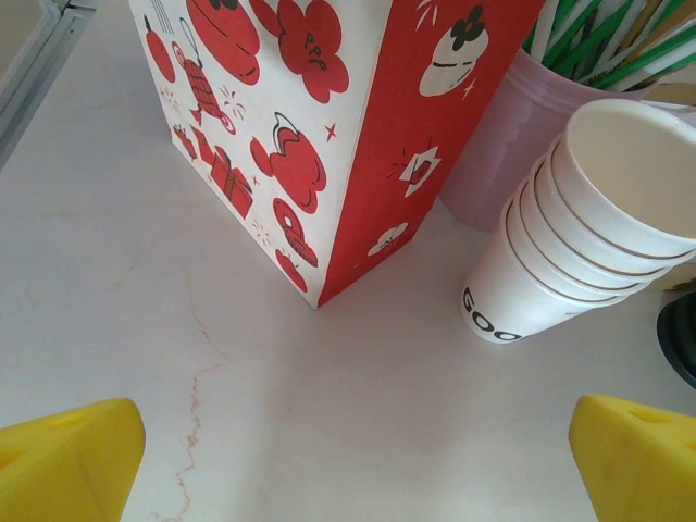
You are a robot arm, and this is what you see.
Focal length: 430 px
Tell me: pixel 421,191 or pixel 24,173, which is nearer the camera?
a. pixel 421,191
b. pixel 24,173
a.
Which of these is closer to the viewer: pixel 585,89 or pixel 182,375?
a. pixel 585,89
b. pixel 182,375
a.
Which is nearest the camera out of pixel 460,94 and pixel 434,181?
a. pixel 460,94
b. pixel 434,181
a.
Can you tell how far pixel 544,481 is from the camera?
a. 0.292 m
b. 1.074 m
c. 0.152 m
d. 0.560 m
a.
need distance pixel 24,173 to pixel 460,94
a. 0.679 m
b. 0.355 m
b.
